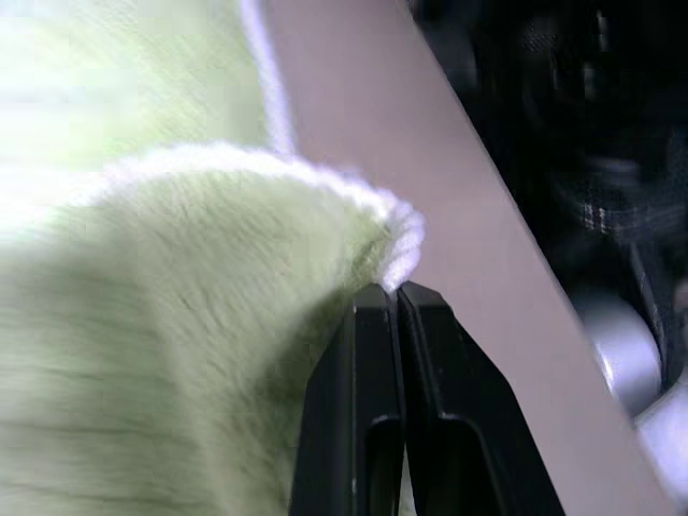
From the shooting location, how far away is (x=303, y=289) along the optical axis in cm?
8.9

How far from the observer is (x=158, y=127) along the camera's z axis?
126 millimetres

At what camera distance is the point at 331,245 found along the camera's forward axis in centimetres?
9.6

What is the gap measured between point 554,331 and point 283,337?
0.262 ft

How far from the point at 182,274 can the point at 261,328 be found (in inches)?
0.83

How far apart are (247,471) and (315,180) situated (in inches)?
2.58

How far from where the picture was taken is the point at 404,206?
0.12 m

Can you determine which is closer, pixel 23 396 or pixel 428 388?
pixel 428 388

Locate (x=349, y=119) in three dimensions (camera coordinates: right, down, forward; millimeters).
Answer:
(2, -46, 139)

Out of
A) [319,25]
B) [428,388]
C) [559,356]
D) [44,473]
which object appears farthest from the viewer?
[319,25]

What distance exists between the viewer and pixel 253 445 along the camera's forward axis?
0.254 ft

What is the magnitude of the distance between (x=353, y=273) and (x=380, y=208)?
2.2 cm

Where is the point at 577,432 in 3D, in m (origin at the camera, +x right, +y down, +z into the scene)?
(0.060, 0.045, 0.109)

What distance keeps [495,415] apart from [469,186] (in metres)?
0.09

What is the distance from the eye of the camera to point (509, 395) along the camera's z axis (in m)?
0.06

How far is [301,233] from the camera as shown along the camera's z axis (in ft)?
0.31

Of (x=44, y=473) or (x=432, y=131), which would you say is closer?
(x=44, y=473)

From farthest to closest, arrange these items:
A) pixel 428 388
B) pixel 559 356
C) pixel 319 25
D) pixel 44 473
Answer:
pixel 319 25 → pixel 559 356 → pixel 44 473 → pixel 428 388

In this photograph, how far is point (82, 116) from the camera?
0.417ft

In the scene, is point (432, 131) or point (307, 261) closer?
point (307, 261)

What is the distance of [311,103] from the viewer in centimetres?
14.0

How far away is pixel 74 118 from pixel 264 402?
0.351ft

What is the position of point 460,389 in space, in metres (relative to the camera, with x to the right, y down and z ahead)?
(0.017, 0.019, 0.063)
